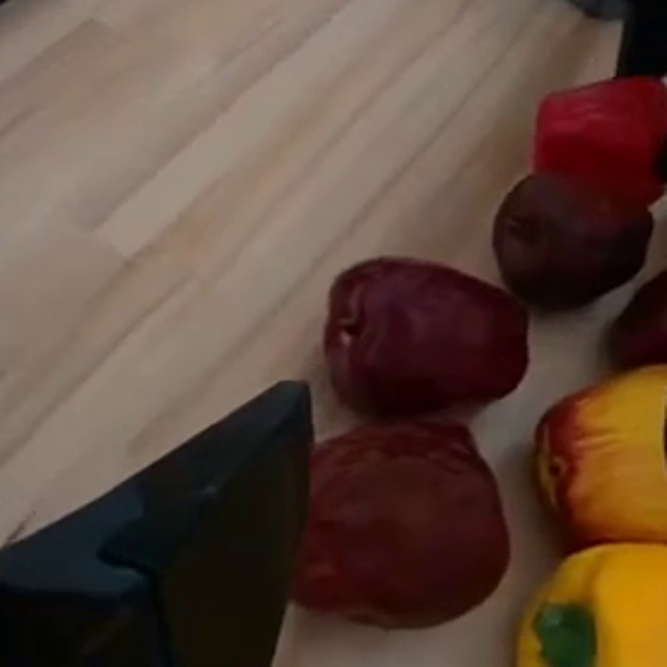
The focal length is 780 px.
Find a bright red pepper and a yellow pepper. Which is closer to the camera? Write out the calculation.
Bright red pepper: pixel (600, 126), depth ≈ 36.2 cm
Yellow pepper: pixel (622, 636), depth ≈ 25.3 cm
Comparison: 25.3 < 36.2
Answer: yellow pepper
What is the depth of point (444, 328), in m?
0.302
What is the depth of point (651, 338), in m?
0.350
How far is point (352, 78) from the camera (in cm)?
43.7
